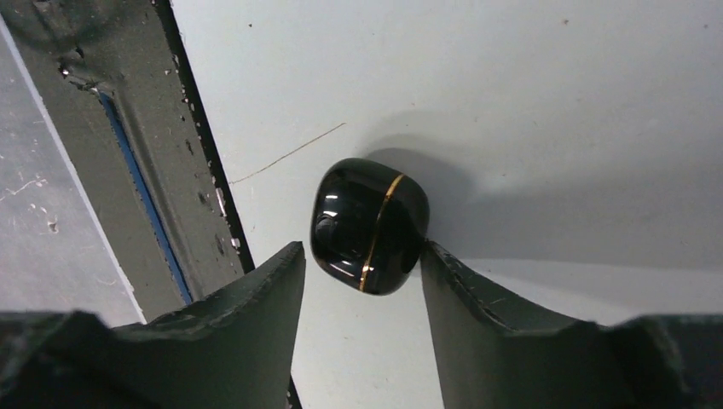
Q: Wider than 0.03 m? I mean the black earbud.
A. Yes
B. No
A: A
